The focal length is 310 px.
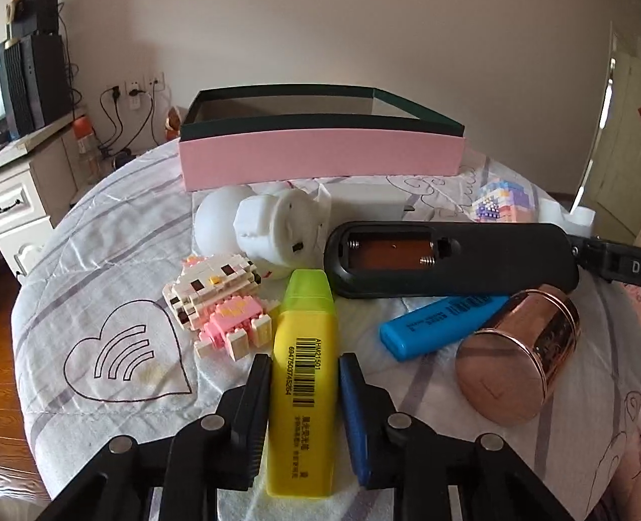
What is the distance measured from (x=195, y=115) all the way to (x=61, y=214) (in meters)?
0.846

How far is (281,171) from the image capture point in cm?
26.2

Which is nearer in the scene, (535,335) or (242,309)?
(535,335)

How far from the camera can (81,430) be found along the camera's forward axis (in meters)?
0.085

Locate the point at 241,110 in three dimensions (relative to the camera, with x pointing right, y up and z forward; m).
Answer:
(-0.114, 0.227, 0.416)

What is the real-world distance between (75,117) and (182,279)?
129.1 centimetres

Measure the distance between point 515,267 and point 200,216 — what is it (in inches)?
6.64

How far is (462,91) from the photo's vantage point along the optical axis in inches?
56.37

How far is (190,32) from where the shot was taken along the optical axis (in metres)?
0.919

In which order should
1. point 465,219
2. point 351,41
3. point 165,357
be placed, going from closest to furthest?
point 165,357, point 465,219, point 351,41

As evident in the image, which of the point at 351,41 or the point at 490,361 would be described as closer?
the point at 490,361

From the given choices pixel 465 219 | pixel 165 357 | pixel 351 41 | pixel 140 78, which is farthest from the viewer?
pixel 351 41

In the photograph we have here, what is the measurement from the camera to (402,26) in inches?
44.83

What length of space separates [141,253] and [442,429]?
0.631ft

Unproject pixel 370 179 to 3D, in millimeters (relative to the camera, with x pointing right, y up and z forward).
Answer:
(46, 74, 276)

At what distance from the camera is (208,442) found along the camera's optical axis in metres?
0.064

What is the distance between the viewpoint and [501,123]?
1.628 meters

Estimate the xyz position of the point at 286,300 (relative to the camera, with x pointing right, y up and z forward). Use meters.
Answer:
(-0.014, -0.017, 0.129)

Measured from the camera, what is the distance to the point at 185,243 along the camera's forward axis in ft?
0.611

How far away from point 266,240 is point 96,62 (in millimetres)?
1392

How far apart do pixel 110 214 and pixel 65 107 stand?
115.1 centimetres

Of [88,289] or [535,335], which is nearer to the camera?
[535,335]

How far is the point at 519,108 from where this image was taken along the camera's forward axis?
1580 millimetres
